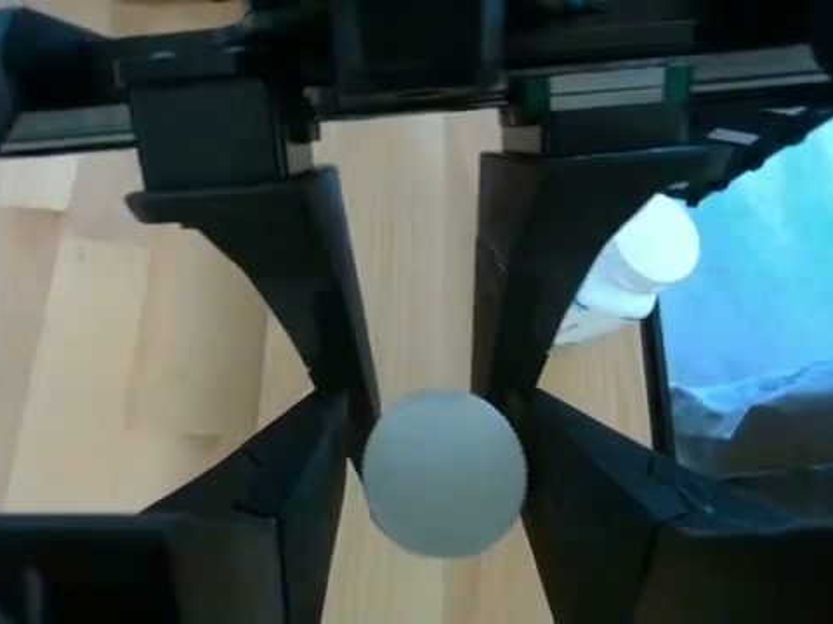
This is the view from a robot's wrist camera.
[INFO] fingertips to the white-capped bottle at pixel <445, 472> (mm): 13
